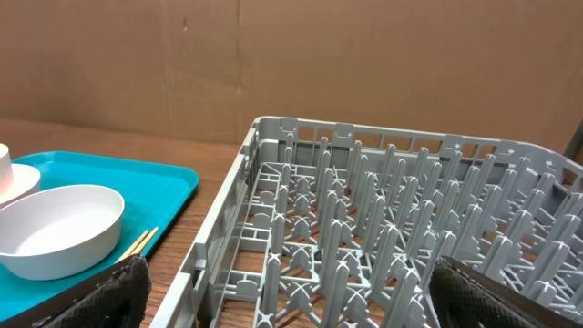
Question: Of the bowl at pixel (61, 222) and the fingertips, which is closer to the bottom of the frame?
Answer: the fingertips

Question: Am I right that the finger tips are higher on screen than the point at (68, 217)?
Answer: no

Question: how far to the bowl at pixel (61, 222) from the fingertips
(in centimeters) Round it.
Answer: 37

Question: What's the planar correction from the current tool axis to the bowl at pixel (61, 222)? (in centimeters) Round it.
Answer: left: 27, then down: 14

